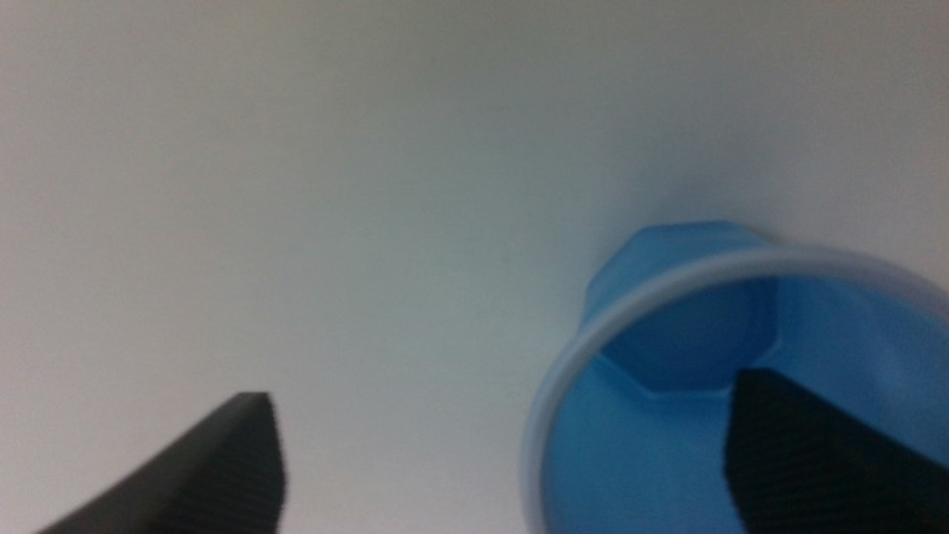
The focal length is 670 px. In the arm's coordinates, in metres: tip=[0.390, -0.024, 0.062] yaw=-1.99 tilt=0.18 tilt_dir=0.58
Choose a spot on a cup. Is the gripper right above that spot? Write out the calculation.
Cup: pixel (697, 349)
Going straight down, the gripper lands at: (527, 317)
Gap right in the image ≈ 0.043 m
Gap up in the image ≈ -0.007 m
Image right, in the arm's axes = (cos(yaw), sin(yaw)) = (cos(-1.99), sin(-1.99)) = (-0.407, -0.913)
Image up, in the arm's axes = (-sin(yaw), cos(yaw)) = (0.913, -0.407)
Move = gap right × image right + gap up × image up = 0.043 × (-0.407, -0.913) + (-0.007) × (0.913, -0.407) = (-0.024, -0.036) m
New position = tip + move = (0.390, -0.024) + (-0.024, -0.036) = (0.366, -0.060) m
Length of the move = √((-0.024)² + (-0.036)²) = 0.043 m
Lined up (within 0.02 m)? 0.043 ≥ 0.02, so no
